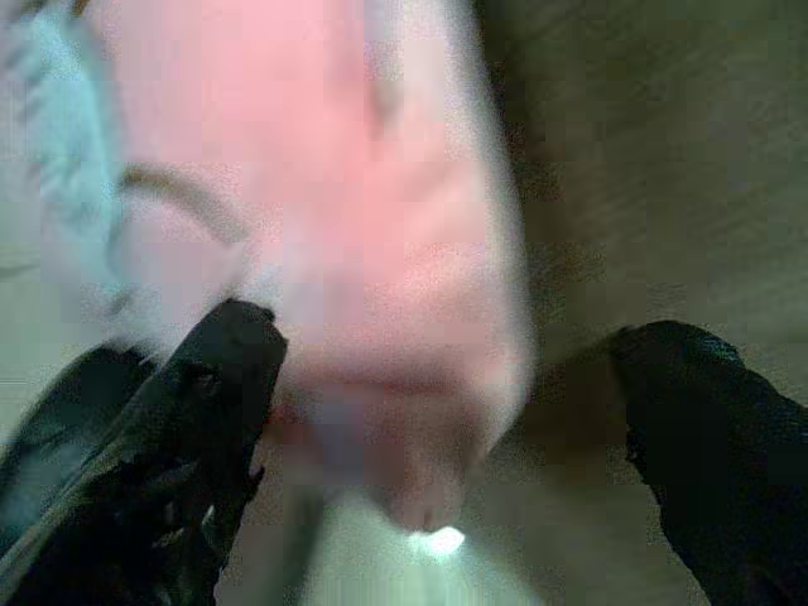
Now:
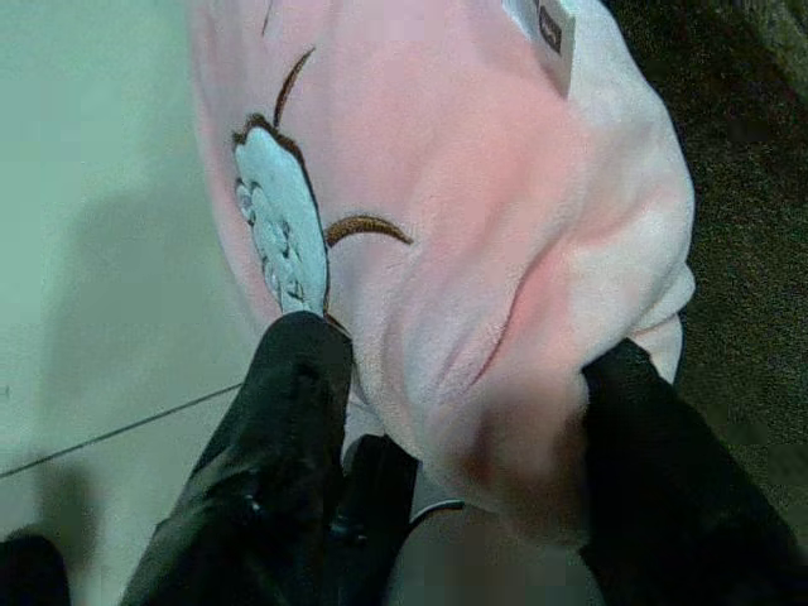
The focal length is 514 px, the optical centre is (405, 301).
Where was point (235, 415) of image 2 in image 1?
on the gripper
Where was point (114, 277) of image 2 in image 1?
out of view
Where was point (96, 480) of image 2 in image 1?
out of view
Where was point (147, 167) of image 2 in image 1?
out of view
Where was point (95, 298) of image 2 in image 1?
out of view
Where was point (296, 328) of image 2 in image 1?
on the gripper
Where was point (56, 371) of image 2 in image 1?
out of view
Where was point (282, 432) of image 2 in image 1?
on the gripper
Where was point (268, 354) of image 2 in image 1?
on the gripper
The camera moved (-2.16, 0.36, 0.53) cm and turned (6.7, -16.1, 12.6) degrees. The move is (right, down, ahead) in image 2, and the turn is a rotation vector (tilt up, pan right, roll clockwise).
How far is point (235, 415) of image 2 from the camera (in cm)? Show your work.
Match in image 1: it moves with the camera, so can't triangulate
Depth by eye ≈ 6.8 cm
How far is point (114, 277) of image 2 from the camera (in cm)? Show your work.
Match in image 1: out of view, so can't triangulate
Depth by eye ≈ 47.6 cm
